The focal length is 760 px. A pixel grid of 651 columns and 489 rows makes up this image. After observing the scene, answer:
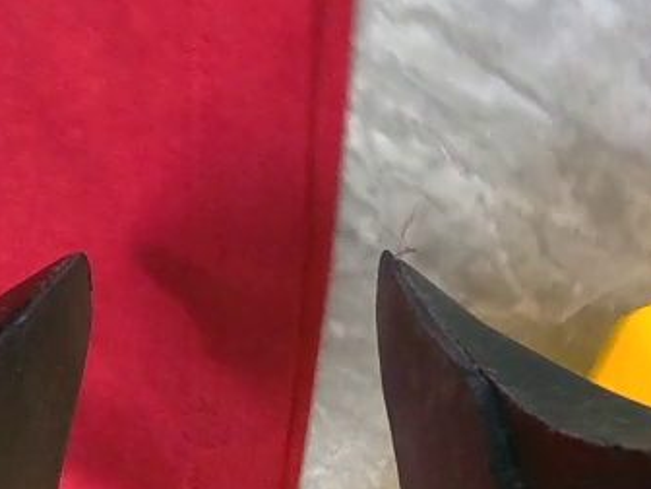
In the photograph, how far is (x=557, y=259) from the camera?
161mm

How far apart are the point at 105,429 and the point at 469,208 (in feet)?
0.332

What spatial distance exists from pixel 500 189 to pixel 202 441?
3.60 inches

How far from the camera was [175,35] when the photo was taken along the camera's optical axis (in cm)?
14.4

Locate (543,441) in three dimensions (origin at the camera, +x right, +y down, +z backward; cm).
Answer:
(1.8, 1.7, -6.8)

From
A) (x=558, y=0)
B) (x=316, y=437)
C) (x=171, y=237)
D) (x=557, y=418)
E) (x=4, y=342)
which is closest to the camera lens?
(x=557, y=418)

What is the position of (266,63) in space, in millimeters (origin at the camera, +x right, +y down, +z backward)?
(-12, -35, -146)

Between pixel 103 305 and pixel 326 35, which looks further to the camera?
pixel 103 305

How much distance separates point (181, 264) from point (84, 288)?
0.029 meters

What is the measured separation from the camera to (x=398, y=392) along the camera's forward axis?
4.96 inches

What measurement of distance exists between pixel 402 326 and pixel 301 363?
0.056 metres

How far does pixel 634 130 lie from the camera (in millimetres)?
149

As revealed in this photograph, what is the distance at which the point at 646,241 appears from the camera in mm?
158

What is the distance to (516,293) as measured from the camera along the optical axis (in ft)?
0.540

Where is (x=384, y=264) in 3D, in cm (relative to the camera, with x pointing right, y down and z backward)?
(1.0, 0.3, -14.1)

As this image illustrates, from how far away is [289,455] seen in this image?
18.6 cm

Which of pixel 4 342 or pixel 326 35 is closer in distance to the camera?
pixel 4 342

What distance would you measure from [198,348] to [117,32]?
0.238 ft

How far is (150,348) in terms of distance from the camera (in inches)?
6.88

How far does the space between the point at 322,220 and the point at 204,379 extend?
49 millimetres

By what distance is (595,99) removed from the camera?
0.480ft

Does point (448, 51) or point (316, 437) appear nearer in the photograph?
point (448, 51)

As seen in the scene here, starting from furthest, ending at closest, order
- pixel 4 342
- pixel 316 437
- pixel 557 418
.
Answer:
pixel 316 437 > pixel 4 342 > pixel 557 418
